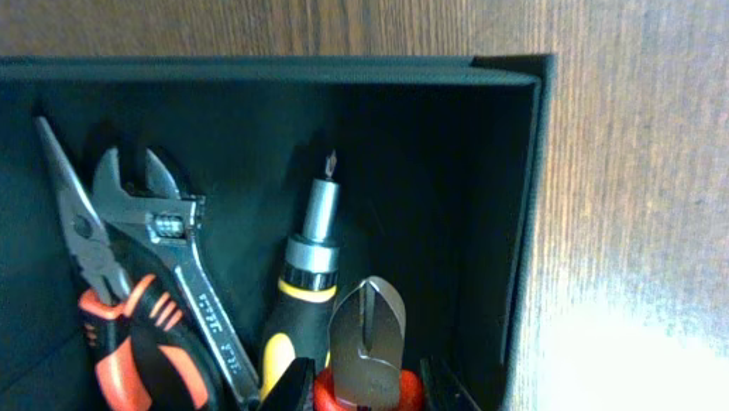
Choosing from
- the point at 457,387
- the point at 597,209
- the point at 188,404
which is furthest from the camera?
the point at 188,404

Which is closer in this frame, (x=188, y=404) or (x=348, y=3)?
(x=348, y=3)

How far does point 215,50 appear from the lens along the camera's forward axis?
0.596 feet

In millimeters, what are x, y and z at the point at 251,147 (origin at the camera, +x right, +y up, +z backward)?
(-46, 24, -190)

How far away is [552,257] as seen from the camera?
20.2 centimetres

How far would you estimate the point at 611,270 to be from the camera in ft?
0.667

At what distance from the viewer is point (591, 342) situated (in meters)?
0.215

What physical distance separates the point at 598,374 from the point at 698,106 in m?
0.131

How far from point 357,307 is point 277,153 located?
0.381 feet

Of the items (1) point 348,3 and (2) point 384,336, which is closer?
(2) point 384,336

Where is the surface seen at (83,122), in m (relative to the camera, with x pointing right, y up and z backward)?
(-0.115, 0.034, -0.189)

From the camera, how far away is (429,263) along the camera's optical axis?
7.95 inches

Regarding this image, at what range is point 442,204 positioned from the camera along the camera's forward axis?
7.65 inches

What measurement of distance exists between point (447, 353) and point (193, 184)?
5.44 inches

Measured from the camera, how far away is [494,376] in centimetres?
13.6

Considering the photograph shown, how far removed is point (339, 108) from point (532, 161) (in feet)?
0.316

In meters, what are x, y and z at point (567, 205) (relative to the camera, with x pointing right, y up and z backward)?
(0.087, 0.000, -0.195)

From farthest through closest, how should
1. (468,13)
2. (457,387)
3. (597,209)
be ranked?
(597,209), (468,13), (457,387)

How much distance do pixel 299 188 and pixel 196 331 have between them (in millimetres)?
83

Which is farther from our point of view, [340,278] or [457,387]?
[340,278]

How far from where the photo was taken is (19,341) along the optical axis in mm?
175

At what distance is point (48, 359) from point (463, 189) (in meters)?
0.186

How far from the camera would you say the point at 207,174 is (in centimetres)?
19.4
